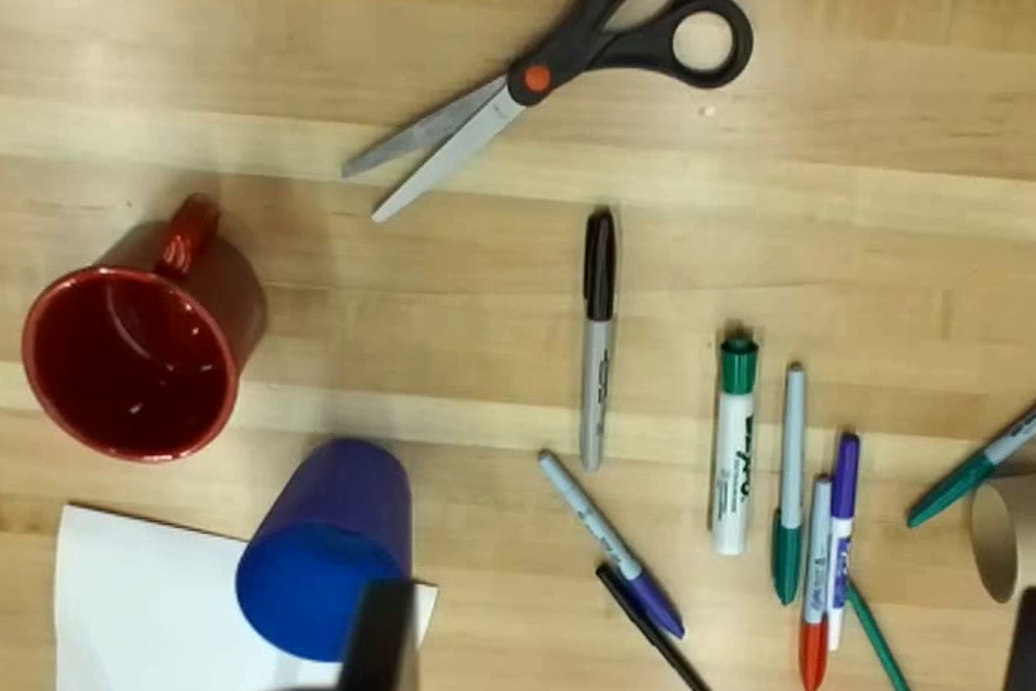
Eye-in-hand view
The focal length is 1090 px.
Scanning sideways across the image, starting from which edge, right or left, would the blue cup turn up later? Format: JSON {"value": "right"}
Is the blue cup closer to the image's left edge than to its right edge? Format: JSON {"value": "yes"}
If you cut out the mug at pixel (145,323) and the scissors and pasted them in a row reversing their left-to-right order, which would be leftmost, the scissors or the mug? Format: JSON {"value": "the scissors"}
Suppose the image were accidentally flipped horizontally. Would the scissors then show up to the left or right of the mug? Format: JSON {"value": "left"}
If a horizontal line sweeps down the photo from its top edge, which would it touch first, the blue cup or the scissors? Format: JSON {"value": "the scissors"}
